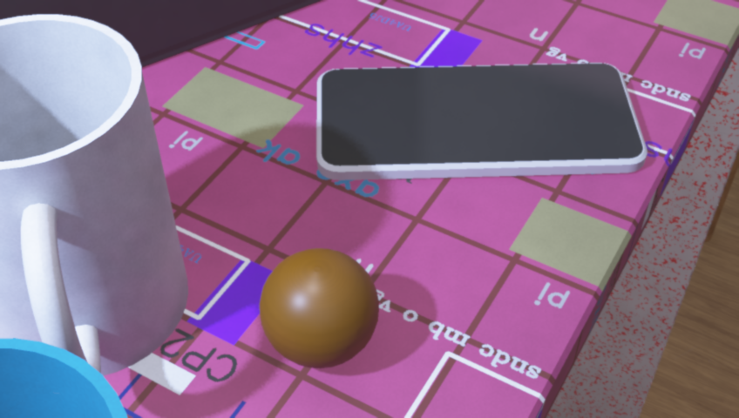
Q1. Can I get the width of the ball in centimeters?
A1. approx. 4.1 centimeters

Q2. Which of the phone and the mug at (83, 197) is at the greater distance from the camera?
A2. the phone

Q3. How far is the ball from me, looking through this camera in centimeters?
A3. approx. 33.1 centimeters

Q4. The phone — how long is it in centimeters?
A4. approx. 14.3 centimeters

